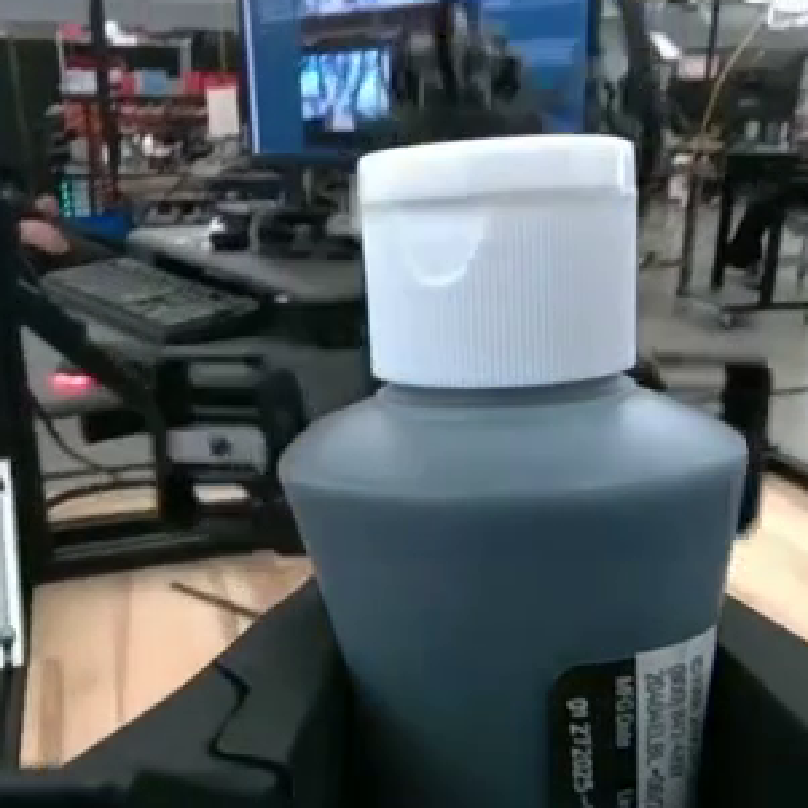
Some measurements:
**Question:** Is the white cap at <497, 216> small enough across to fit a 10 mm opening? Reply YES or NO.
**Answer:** NO

